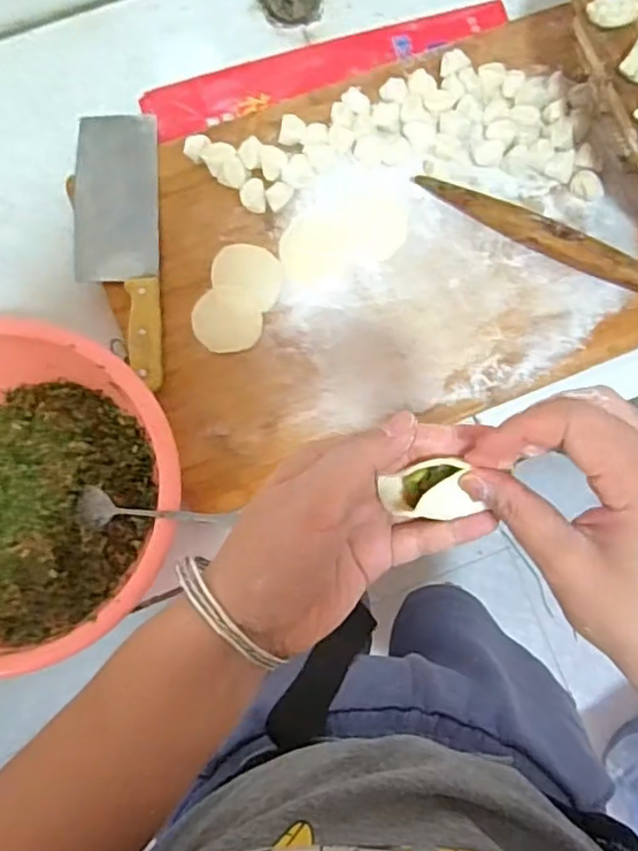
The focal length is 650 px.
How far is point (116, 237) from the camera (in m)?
0.61
